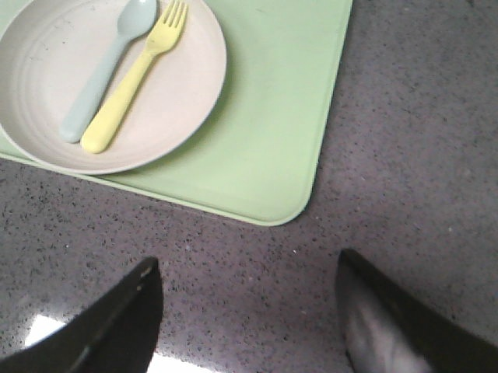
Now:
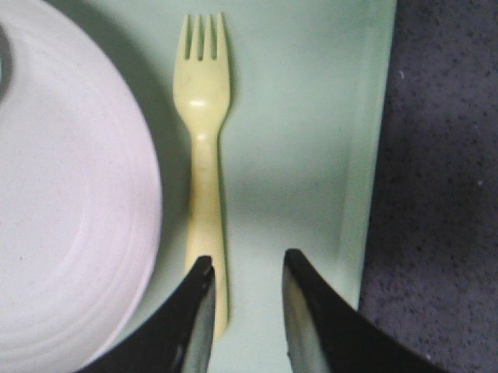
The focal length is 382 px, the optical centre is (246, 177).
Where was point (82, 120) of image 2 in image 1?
[186, 50]
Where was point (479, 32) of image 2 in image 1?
[389, 45]
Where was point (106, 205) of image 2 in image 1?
[188, 90]
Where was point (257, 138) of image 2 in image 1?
[274, 74]
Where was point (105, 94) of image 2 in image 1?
[203, 37]
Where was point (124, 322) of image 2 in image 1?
[190, 130]
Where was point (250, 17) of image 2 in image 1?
[279, 22]
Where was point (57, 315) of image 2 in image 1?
[145, 140]
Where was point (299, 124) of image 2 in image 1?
[296, 70]
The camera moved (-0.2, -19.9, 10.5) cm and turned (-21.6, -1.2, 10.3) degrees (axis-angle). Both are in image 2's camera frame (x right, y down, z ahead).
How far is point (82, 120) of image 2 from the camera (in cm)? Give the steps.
In image 1: (186, 50)
Lens distortion: small
Without the rotation = (186, 50) rotated by (21.6, 1.2, -10.3) degrees = (140, -125)
Shift in y = -125 - 120 = -245 px
Pixels from centre = -125 - 177 = -302 px
Depth = (focal length * move down - pixels from centre * move ahead) / shift = (382 * (-19.9) - (-302) * 10.5) / (-245) = (-7601.8 - (-3171)) / (-245) = -4430.8 / (-245) = 18.1 cm
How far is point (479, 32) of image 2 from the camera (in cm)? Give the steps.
In image 1: (389, 45)
Lens distortion: small
Without the rotation = (389, 45) rotated by (21.6, 1.2, -10.3) degrees = (389, -187)
Shift in y = -187 - 32 = -219 px
Pixels from centre = -187 - 177 = -364 px
Depth = (focal length * move down - pixels from centre * move ahead) / shift = (382 * (-19.9) - (-364) * 10.5) / (-219) = (-7601.8 - (-3822)) / (-219) = -3779.8 / (-219) = 17.3 cm
